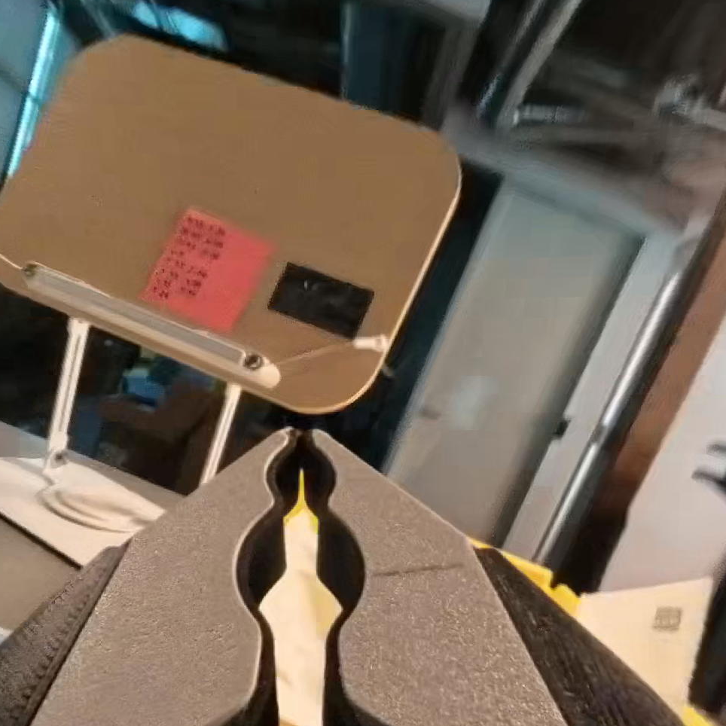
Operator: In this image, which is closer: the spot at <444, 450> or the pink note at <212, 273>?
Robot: the pink note at <212, 273>
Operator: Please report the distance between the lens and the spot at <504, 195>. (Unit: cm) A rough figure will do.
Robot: 423 cm
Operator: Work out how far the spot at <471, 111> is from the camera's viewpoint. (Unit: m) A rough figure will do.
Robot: 3.88 m
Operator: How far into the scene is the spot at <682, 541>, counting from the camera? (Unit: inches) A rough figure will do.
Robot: 184 in
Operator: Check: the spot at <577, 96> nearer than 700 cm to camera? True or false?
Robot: true
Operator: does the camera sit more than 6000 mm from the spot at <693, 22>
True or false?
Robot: false
